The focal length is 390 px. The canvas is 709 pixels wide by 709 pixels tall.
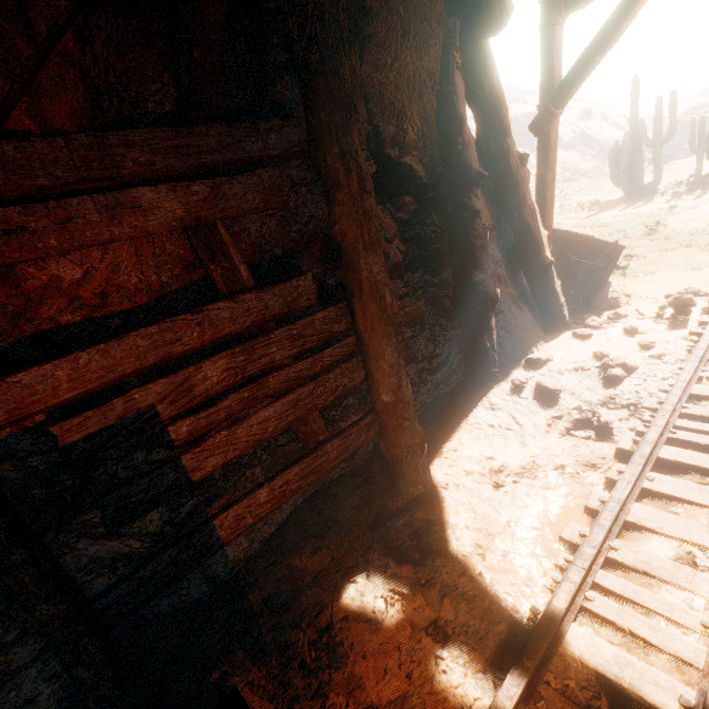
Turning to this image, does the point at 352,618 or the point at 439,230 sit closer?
the point at 352,618

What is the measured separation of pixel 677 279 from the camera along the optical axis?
858 cm

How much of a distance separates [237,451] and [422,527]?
1.65 m

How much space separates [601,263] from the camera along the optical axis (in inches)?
262

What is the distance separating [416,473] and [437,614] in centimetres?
119

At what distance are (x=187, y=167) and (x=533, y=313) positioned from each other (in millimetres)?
5616

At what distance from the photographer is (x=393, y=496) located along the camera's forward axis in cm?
369

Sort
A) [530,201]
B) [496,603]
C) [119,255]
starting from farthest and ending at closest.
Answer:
[530,201] → [496,603] → [119,255]

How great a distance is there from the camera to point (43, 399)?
1880 mm

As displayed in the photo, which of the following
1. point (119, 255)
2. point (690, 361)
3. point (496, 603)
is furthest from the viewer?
point (690, 361)

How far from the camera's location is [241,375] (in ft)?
8.49

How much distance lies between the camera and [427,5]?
233 centimetres

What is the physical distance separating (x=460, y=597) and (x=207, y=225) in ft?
9.59

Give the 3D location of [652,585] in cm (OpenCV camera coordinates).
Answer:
(187, 146, 246)

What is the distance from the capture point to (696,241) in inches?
415

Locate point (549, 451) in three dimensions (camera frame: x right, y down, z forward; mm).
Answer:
(1899, 960, 3850)

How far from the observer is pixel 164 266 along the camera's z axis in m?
2.57

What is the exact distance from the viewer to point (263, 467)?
3.74 m

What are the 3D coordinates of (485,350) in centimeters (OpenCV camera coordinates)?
(154, -3, 466)

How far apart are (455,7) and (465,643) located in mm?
4858

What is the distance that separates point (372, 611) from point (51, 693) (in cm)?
234

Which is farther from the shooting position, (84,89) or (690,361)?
(690,361)
